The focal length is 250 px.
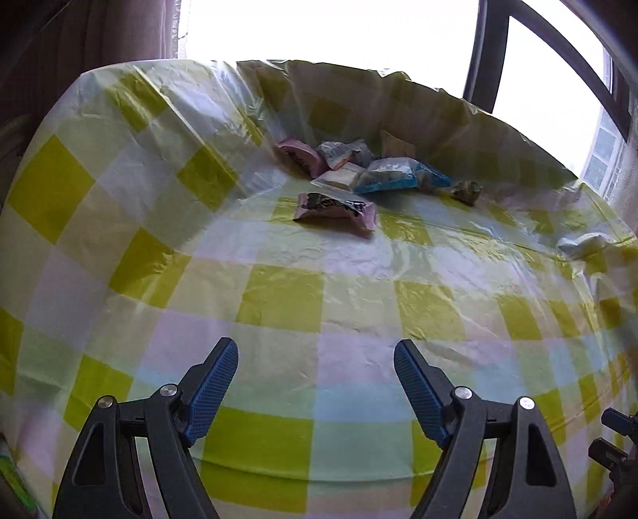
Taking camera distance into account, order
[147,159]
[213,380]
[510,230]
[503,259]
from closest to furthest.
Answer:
1. [213,380]
2. [147,159]
3. [503,259]
4. [510,230]

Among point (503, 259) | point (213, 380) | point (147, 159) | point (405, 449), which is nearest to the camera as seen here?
point (213, 380)

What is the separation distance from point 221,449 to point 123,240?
0.525 ft

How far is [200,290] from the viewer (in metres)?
0.167

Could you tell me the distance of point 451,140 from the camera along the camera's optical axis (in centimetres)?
33.9

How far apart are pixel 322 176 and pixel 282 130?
107 millimetres

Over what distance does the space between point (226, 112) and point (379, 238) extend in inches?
8.90

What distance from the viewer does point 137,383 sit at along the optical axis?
0.111m

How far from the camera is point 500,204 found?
34.8 centimetres

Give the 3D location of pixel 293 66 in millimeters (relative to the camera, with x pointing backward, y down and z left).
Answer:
(-292, -340, 34)

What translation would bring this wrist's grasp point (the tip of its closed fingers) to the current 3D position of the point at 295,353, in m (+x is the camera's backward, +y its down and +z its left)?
(-0.012, 0.012, 0.011)

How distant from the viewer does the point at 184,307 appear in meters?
0.155

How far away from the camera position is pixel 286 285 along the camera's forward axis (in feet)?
0.586

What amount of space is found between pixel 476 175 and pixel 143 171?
0.501 meters

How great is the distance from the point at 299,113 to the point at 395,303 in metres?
0.313

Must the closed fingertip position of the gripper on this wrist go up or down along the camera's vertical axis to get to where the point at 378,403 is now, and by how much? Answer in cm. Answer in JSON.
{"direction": "down", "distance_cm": 3.8}

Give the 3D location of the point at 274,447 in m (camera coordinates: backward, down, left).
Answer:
(-0.103, 0.088, 0.020)

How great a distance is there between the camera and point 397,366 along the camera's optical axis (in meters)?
0.108

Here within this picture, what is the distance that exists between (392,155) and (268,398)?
36.4cm

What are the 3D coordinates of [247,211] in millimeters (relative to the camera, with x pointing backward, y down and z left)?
(-239, -65, 68)

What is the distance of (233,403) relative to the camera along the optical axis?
0.117 metres

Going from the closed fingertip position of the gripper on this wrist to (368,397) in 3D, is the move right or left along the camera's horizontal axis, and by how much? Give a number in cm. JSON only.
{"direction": "right", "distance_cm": 3.1}

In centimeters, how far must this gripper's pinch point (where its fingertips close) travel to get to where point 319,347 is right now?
1.9

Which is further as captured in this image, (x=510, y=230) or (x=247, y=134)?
(x=510, y=230)

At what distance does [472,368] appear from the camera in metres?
0.140

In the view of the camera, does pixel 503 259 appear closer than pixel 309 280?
No

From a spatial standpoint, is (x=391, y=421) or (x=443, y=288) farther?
(x=443, y=288)
